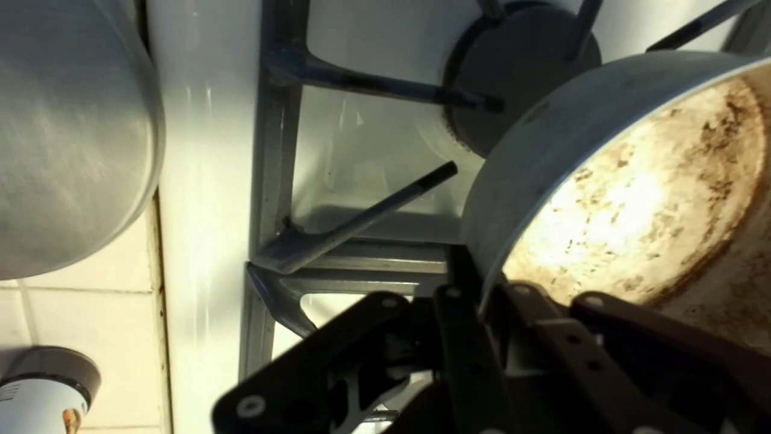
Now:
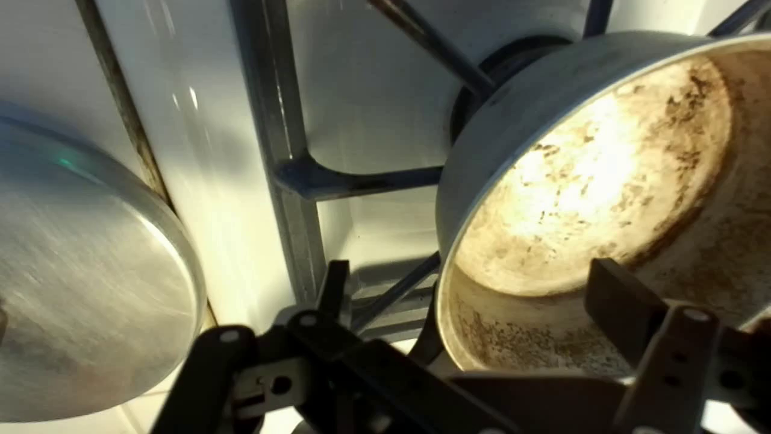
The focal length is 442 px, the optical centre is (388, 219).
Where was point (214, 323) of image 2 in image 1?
[156, 221]
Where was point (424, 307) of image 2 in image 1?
[381, 256]
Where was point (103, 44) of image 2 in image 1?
out of view
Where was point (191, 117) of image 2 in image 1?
out of view
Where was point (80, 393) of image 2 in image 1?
out of view
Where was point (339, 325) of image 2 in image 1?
on the gripper
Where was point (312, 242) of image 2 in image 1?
[285, 150]
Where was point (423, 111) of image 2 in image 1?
[424, 43]
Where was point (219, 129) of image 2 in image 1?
out of view
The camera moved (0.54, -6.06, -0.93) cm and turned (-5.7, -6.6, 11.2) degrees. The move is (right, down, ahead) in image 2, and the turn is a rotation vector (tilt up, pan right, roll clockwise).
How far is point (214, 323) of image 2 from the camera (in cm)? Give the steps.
Match in image 1: (156, 221)
Lens distortion: small
With the camera's turn undone = (156, 221) rotated by (5.7, 6.6, -11.2) degrees = (218, 216)
Shift in y = 216 - 323 = -107 px
Pixels from centre = 216 - 219 = -3 px
Depth = (focal length * move down - pixels from centre * move ahead) / shift = (442 * (-6.06) - (-3) * (-0.93)) / (-107) = (-2678.52 - 2.79) / (-107) = -2681.31 / (-107) = 25.1 cm
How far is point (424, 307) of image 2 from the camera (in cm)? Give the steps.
Match in image 1: (381, 256)
Lens distortion: small
With the camera's turn undone = (381, 256) rotated by (5.7, 6.6, -11.2) degrees = (435, 208)
Shift in y = 208 - 307 = -99 px
Pixels from centre = 208 - 219 = -11 px
Depth = (focal length * move down - pixels from centre * move ahead) / shift = (442 * (-6.06) - (-11) * (-0.93)) / (-99) = (-2678.52 - 10.23) / (-99) = -2688.75 / (-99) = 27.2 cm
